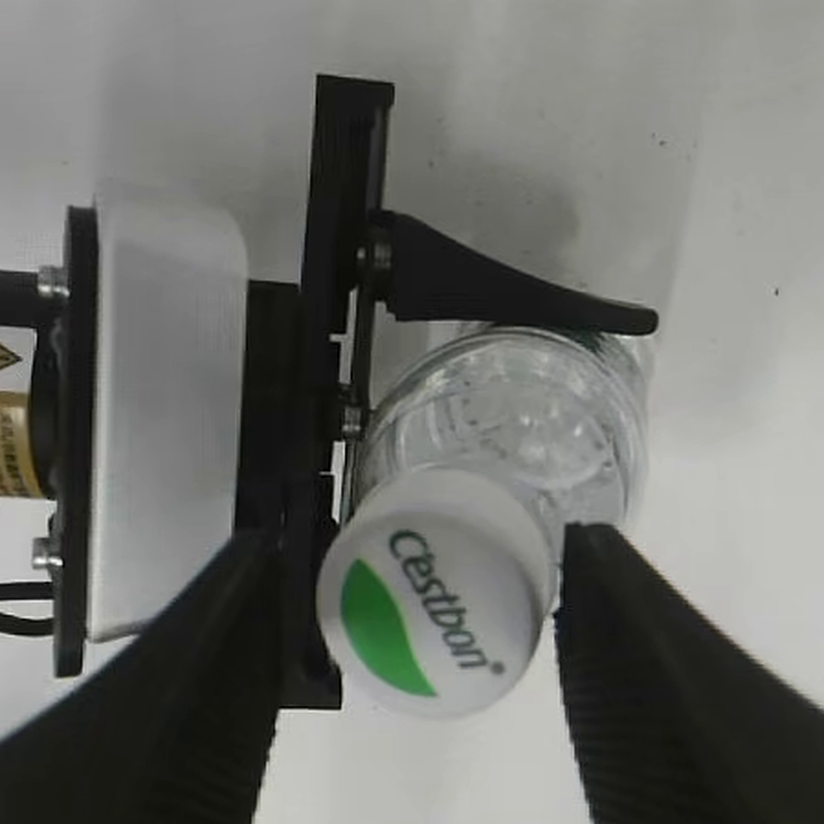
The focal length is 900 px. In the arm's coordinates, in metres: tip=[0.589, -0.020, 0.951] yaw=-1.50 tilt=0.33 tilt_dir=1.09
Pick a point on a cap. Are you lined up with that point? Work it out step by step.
Cap: pixel (437, 613)
Spot straight below the gripper: (422, 592)
Offset right in the image ~ 0.004 m
Offset up in the image ~ 0.000 m
Image right, in the arm's axes = (cos(yaw), sin(yaw)) = (cos(-1.50), sin(-1.50)) = (0.071, -0.997)
Image up, in the arm's axes = (-sin(yaw), cos(yaw)) = (0.997, 0.071)
Move = offset right * image right + offset up * image up = 0.004 * (0.071, -0.997) + 0.000 * (0.997, 0.071) = (0.000, -0.004) m
Target = tip + move = (0.589, -0.020) + (0.000, -0.004) = (0.589, -0.024) m
Length of the move = sqrt(0.000**2 + (-0.004)**2) = 0.004 m
Lined up (within 0.02 m)? 0.004 < 0.02, so yes
